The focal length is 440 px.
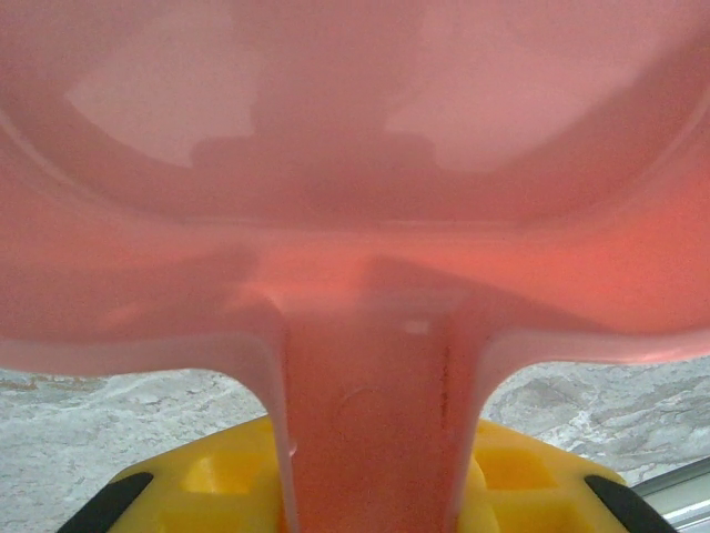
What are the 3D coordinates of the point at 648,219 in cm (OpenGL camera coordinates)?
(6.0, 1.0, -9.0)

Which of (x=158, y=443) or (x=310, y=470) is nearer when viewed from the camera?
(x=310, y=470)

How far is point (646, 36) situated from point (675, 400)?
118mm

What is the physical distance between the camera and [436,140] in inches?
3.39

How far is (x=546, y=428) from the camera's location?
0.475ft

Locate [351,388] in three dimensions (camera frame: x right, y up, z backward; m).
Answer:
(-0.001, -0.018, -0.064)

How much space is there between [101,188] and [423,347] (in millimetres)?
71

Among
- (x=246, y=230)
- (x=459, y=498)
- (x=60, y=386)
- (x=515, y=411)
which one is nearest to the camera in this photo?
(x=459, y=498)

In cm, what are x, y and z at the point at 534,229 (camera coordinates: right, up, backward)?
(3.8, 0.8, -9.4)

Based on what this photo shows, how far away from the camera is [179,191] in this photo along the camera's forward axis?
88 mm

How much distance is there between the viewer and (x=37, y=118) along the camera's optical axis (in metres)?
0.079

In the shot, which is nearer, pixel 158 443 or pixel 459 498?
pixel 459 498

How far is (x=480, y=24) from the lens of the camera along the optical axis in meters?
0.077

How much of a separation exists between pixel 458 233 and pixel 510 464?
0.150 ft

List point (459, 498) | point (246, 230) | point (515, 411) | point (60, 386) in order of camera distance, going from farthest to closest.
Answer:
point (515, 411) → point (60, 386) → point (246, 230) → point (459, 498)

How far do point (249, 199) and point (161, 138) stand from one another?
0.020m

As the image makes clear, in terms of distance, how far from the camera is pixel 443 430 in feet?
0.210

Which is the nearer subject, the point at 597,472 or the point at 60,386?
the point at 597,472

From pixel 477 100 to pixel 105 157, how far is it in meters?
0.073

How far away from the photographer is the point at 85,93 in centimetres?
7.8

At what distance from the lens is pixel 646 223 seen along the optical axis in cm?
9.0

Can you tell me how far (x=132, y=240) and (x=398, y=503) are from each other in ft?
0.219

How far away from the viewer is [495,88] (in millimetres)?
82
